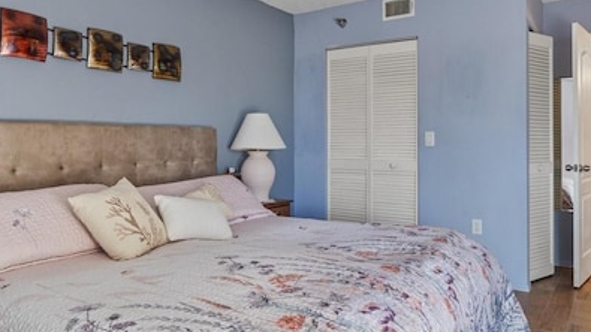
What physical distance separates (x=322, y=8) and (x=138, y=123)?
222 centimetres

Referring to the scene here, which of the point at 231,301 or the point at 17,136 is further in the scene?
the point at 17,136

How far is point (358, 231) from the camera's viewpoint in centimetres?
241

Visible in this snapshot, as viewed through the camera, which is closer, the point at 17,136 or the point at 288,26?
the point at 17,136

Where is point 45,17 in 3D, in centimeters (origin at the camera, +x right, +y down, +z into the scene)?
(-138, -82, 246)

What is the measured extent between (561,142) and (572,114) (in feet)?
1.33

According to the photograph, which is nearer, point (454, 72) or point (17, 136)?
point (17, 136)

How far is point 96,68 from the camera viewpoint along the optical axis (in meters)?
2.72

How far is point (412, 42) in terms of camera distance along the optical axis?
155 inches

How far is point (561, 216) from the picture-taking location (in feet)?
13.8

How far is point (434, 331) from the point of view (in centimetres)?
144

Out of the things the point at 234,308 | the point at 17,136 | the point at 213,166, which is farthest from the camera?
the point at 213,166

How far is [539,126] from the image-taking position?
148 inches

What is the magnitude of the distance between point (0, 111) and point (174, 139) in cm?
108

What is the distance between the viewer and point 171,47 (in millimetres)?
3194

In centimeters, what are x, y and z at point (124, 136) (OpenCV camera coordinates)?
(-105, -18, 280)

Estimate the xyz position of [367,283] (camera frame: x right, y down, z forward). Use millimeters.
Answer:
(231, 379, 1519)

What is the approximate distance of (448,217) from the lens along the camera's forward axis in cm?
383

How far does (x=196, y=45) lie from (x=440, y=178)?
2.24 m

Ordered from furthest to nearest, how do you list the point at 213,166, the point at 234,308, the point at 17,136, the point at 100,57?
the point at 213,166
the point at 100,57
the point at 17,136
the point at 234,308

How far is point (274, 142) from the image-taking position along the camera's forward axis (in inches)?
144

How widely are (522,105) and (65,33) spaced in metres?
3.15

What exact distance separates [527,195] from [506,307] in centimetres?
152
